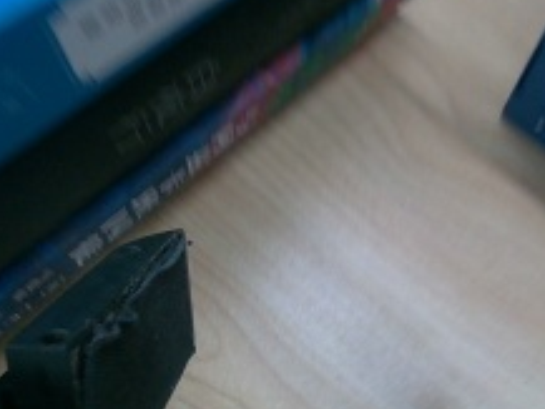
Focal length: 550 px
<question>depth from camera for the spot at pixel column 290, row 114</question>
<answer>About 203mm.</answer>
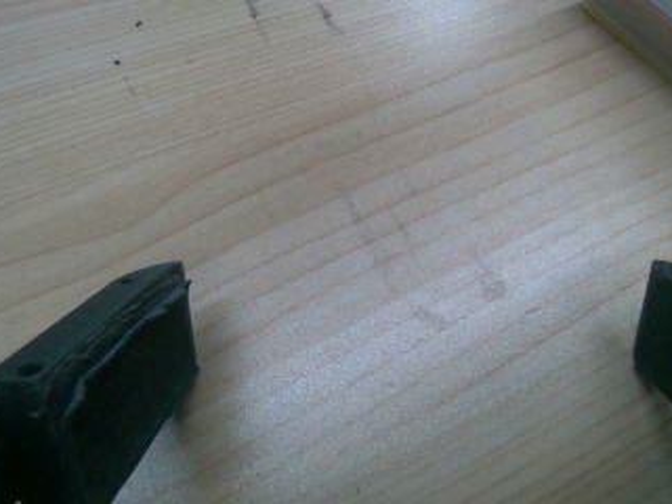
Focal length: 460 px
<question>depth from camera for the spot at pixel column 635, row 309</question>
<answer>About 97mm.</answer>
